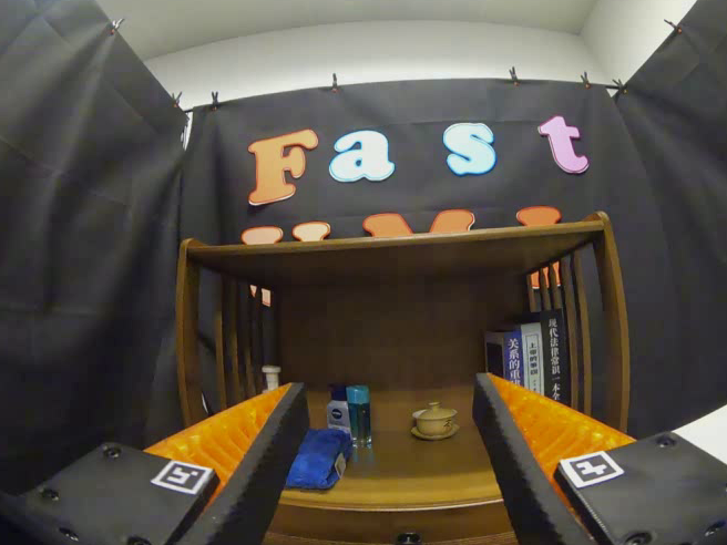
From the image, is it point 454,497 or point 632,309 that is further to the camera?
point 632,309

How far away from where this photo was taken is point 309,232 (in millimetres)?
1422

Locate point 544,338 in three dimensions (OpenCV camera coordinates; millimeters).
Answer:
(315, 141, 576)

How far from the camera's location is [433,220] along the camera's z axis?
1.370 m

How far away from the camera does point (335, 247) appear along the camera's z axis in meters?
0.510

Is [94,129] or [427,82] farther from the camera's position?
[427,82]

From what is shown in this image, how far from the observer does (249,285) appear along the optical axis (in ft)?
2.453

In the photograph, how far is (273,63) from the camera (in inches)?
85.42

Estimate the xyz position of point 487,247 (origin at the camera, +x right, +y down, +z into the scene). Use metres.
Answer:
(0.187, -0.041, 0.528)

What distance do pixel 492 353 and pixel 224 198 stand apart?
4.379 ft

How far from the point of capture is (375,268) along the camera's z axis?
650mm

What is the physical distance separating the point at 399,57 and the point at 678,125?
1876 millimetres

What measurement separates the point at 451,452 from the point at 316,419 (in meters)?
0.346

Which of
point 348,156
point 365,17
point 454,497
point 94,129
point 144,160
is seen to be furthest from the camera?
point 365,17

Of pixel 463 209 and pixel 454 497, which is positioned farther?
pixel 463 209

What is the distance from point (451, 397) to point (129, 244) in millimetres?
1129

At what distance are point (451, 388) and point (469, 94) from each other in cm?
151.6

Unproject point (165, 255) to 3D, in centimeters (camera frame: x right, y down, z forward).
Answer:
(-80.0, -6.0, 131.5)

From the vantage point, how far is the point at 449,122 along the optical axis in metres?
1.475

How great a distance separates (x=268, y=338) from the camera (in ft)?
2.546

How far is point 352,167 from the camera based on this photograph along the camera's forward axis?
147.0cm

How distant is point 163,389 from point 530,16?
146.34 inches

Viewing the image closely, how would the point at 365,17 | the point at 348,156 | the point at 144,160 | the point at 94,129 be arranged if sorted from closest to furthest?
the point at 94,129 → the point at 144,160 → the point at 348,156 → the point at 365,17
